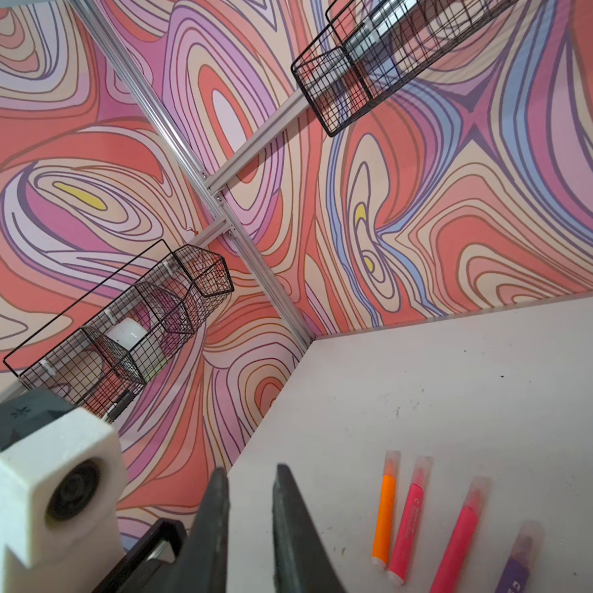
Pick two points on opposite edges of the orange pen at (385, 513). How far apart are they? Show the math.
Actual size ≈ 13.8 cm
Edges: (379, 568), (392, 450)
Apparent size = √((392 − 379)² + (568 − 450)²) = 119 px
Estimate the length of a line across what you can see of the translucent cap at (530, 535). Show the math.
Actual size ≈ 4.0 cm
Edges: (520, 563), (537, 521)
Apparent size = √((537 − 520)² + (563 − 521)²) = 45 px
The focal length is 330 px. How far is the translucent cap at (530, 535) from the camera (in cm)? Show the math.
Distance from the camera = focal length × actual size / apparent size = 330 × 4.0 / 45 = 29.3 cm
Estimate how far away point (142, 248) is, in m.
0.725
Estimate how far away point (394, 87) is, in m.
0.419
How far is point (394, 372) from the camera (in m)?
0.593
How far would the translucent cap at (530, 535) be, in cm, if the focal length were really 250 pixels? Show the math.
Distance from the camera = focal length × actual size / apparent size = 250 × 4.0 / 45 = 22.2 cm
